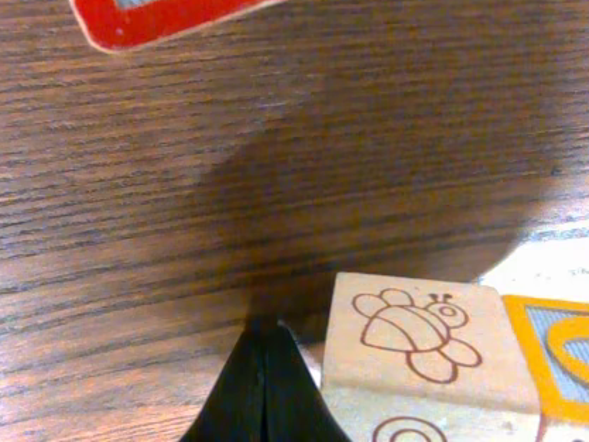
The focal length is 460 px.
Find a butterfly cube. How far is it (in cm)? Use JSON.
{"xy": [427, 377], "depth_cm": 6.8}
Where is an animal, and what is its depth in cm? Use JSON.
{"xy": [407, 328], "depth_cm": 7.8}
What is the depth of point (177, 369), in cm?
9.5
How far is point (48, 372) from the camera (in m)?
0.09
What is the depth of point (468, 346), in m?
0.07
